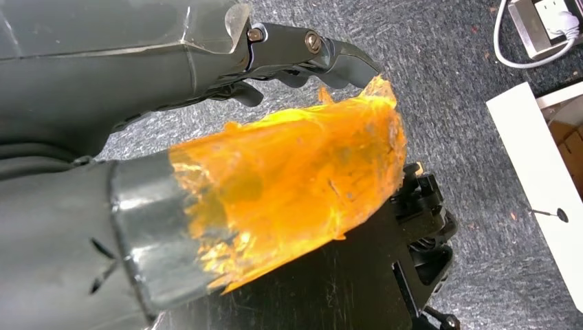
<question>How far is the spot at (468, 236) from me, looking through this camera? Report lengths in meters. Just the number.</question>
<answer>0.484</answer>
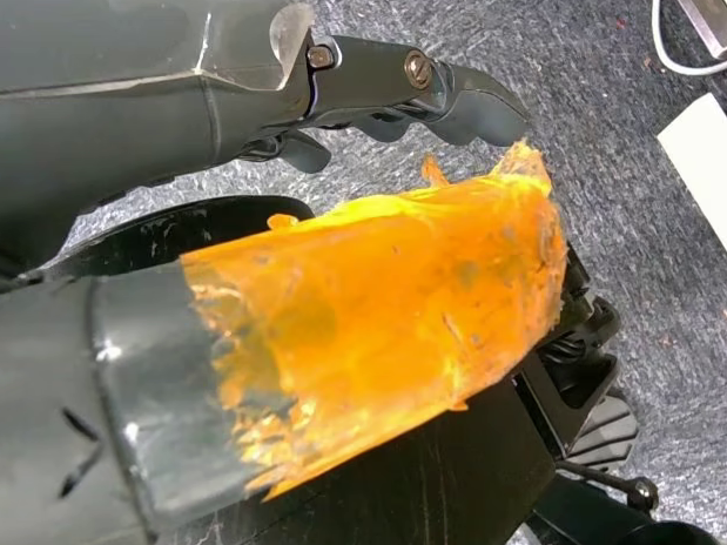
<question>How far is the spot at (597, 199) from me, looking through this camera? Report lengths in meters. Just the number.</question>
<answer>0.499</answer>
